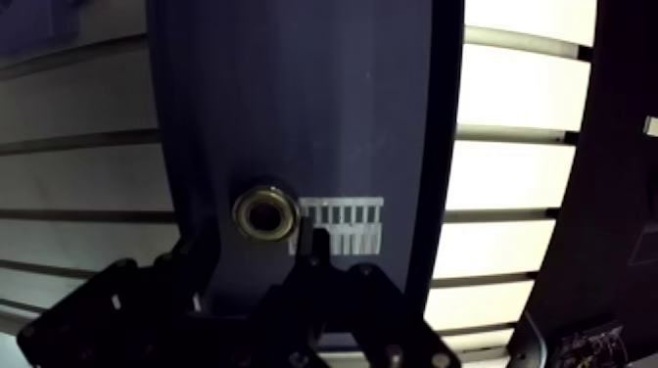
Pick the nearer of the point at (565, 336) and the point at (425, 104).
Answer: The point at (425, 104)
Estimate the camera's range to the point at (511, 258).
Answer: 0.218 m
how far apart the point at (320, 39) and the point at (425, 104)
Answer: 0.056 m
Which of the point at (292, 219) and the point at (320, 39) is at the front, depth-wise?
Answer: The point at (320, 39)
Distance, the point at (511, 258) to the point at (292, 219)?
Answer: 0.143 m
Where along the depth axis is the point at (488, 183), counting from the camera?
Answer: 0.193 m
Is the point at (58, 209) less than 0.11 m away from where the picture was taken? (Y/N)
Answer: N
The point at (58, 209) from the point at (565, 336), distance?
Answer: 2.136 m
